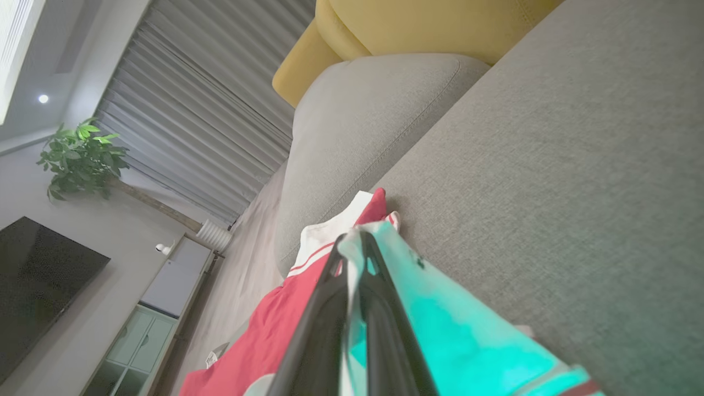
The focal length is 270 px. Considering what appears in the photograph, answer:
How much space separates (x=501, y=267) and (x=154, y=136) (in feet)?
13.629

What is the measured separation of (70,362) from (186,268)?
101.2 cm

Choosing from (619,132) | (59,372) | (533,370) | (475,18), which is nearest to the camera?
(533,370)

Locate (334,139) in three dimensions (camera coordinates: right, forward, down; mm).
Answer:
(-42, 615, -182)

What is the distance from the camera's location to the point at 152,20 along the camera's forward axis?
2740mm

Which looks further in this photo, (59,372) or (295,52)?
(295,52)

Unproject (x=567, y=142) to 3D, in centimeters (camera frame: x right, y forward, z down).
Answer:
(12.3, 15.3, -4.5)

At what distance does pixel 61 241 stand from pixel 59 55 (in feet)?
6.040

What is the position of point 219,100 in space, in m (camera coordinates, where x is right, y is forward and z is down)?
(-1.580, 3.197, -1.420)

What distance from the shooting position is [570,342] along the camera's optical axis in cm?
10.2

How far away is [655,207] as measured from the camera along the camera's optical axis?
0.105 meters

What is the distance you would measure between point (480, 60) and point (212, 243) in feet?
10.492

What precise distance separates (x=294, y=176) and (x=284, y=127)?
298.6 centimetres

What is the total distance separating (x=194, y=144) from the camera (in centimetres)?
338.8

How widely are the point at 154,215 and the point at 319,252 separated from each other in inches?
144.30

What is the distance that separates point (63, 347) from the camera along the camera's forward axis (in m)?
1.749

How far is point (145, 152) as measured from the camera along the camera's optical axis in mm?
3351

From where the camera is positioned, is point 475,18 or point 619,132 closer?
point 619,132

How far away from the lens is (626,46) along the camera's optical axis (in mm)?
159

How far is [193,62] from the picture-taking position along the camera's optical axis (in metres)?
2.976

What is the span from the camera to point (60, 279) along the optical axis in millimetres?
1975

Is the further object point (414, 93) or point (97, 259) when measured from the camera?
point (97, 259)

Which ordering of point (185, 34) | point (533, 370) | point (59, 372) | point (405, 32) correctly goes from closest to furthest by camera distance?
point (533, 370) < point (405, 32) < point (59, 372) < point (185, 34)
